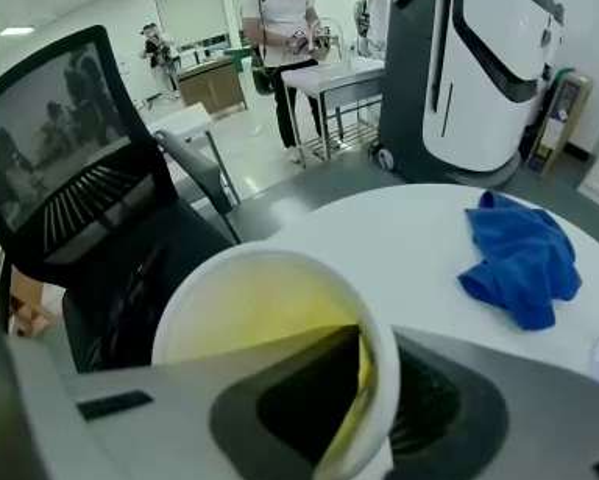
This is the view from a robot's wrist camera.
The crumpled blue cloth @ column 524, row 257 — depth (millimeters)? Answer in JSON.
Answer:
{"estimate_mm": 133}
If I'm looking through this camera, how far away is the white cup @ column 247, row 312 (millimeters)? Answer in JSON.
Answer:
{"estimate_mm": 127}
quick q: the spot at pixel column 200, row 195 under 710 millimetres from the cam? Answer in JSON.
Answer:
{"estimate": false}
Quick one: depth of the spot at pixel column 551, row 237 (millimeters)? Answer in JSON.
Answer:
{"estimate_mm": 123}
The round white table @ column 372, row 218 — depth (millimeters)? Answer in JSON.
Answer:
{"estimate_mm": 246}
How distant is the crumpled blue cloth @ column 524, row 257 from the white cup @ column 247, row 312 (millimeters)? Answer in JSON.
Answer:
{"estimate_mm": 206}
